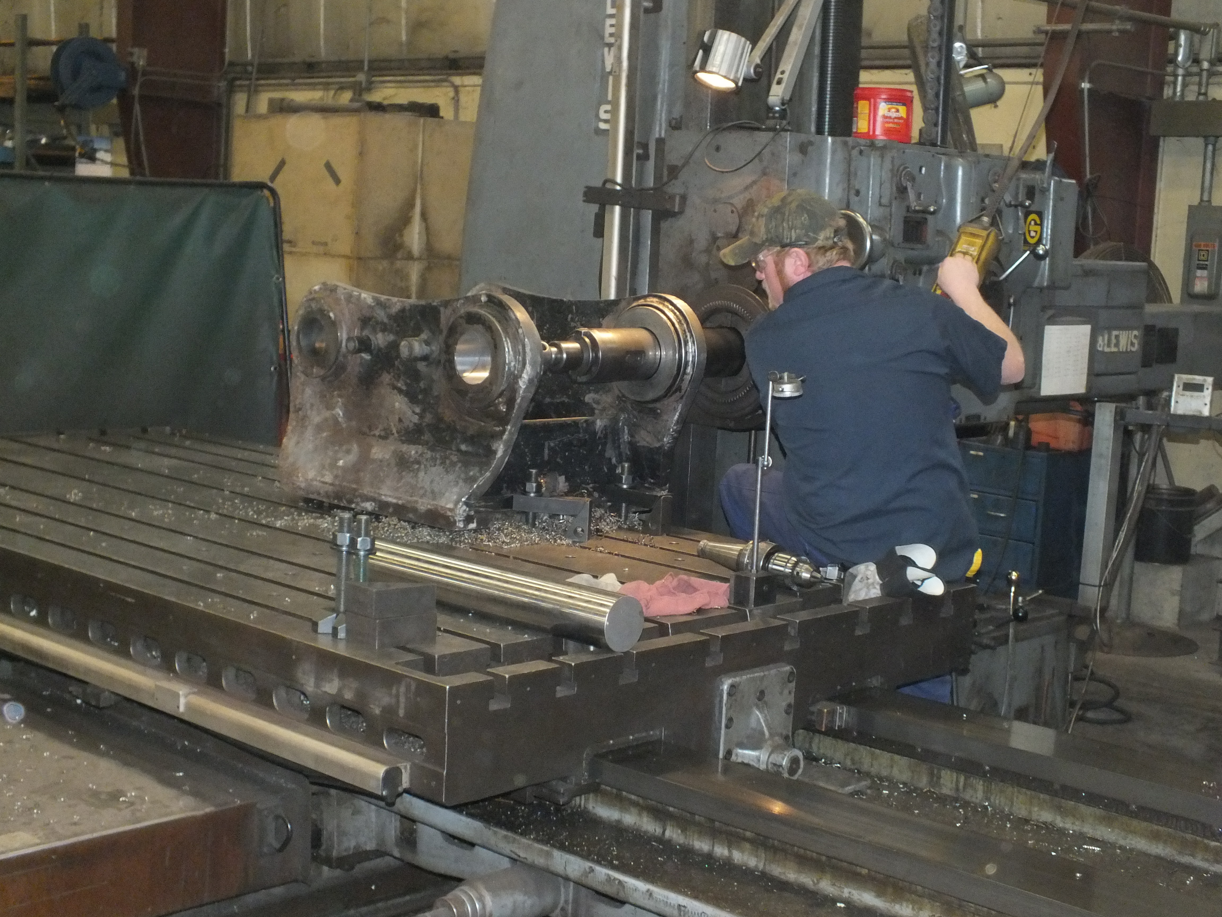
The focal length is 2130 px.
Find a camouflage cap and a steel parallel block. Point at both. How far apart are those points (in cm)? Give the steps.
Camouflage cap: at (786, 225), depth: about 469.2 cm
Steel parallel block: at (392, 599), depth: about 365.8 cm
Difference across the image: about 107.2 cm
Depth difference = 469.2 - 365.8 = 103.4 cm
Total distance = sqrt(difference across the image^2 + depth difference^2) = sqrt(107.2^2 + 103.4^2) = 148.9 cm
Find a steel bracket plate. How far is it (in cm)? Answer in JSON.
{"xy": [754, 712], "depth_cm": 397.4}
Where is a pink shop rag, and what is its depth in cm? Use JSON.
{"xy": [677, 594], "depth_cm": 409.5}
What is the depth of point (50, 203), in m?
5.752
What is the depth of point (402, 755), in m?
3.563
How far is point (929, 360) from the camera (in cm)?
458.4
